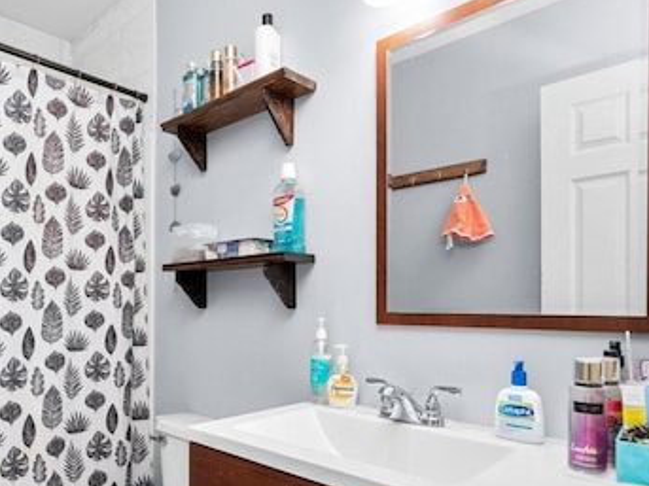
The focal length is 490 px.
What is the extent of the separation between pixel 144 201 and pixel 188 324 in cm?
59

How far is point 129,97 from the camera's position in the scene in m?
2.01

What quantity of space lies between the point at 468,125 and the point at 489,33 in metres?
0.20

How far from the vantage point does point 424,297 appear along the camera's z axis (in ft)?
4.04

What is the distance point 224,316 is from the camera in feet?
5.39

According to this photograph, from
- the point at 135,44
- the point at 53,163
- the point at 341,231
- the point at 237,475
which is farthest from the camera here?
the point at 135,44

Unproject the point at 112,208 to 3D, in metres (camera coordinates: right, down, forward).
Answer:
(-0.85, -0.13, 1.85)

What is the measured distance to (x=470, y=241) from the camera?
120 centimetres

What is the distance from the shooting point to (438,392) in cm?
115

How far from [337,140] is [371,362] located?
2.01ft

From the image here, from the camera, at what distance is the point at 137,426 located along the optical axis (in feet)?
5.96

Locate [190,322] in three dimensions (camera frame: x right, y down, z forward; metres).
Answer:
(-0.51, 0.30, 1.76)

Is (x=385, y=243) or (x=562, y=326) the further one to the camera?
(x=385, y=243)

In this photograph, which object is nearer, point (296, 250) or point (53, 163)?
point (296, 250)

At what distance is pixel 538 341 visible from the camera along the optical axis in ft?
3.53

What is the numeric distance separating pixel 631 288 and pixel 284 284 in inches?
31.4

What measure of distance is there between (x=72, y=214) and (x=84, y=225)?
59mm

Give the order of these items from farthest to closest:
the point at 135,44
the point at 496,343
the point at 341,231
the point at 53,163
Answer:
1. the point at 135,44
2. the point at 53,163
3. the point at 341,231
4. the point at 496,343

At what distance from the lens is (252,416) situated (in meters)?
1.12

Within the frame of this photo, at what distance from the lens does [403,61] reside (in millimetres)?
1332

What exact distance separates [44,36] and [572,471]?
284 centimetres

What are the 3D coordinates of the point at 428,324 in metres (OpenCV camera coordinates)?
(0.24, 0.20, 1.21)
